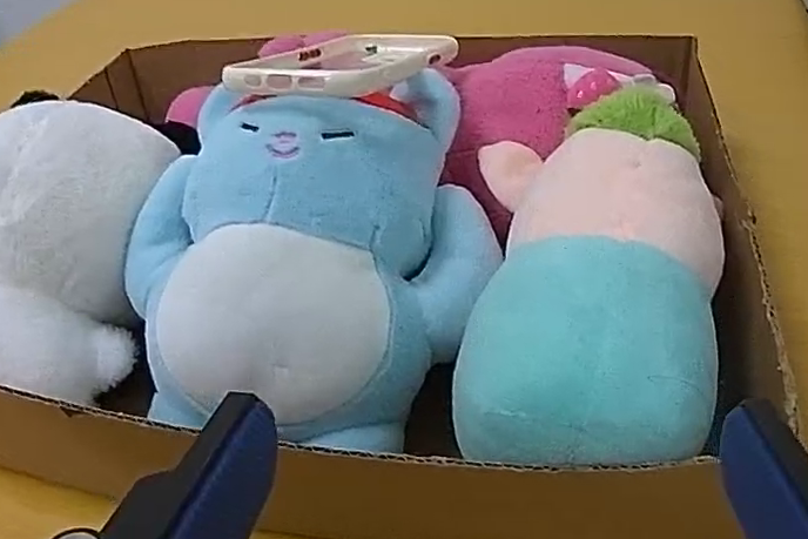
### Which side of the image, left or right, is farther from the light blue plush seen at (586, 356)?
left

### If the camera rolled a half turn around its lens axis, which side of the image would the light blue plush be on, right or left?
left

